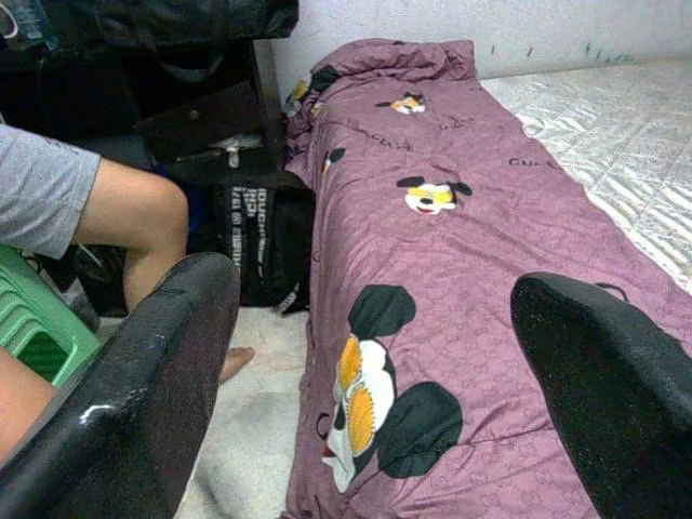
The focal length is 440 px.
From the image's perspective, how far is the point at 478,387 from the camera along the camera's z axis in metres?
0.468

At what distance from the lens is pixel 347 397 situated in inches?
22.02

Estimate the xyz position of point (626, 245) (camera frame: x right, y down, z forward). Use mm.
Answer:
(392, -19, 616)

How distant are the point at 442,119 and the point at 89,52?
796 mm

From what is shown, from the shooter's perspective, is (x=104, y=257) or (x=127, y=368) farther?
(x=104, y=257)

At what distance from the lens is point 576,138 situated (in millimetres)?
992

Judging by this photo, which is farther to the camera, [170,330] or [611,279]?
[611,279]

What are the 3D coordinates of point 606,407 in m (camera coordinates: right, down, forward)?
(0.041, 0.023, 0.069)

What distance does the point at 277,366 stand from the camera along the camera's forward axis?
106.5 centimetres

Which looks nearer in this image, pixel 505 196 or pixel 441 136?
pixel 505 196

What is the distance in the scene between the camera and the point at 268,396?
997 millimetres

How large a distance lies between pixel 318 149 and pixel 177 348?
1138 mm

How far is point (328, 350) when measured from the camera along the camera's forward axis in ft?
2.346

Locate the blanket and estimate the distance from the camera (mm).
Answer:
(454,248), 669 mm

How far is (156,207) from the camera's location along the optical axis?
76.3 cm

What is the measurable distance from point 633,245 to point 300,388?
71.4cm

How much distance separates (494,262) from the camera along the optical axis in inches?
24.80

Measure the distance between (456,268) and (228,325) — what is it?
561 millimetres
